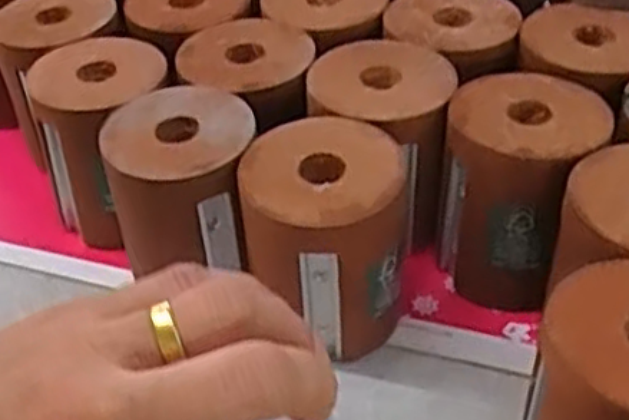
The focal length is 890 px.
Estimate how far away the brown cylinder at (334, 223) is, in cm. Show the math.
Endpoints: (331, 115), (331, 358)
Actual size: about 12.4 cm
Size in the image = 358 - 115 = 243 px
Depth = focal length * actual size / size in the image = 890 * 12.4 / 243 = 45.4 cm
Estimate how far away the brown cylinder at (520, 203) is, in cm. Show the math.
Endpoints: (526, 72), (526, 310)
Actual size: about 12.7 cm
Size in the image = 310 - 72 = 238 px
Depth = focal length * actual size / size in the image = 890 * 12.7 / 238 = 47.5 cm
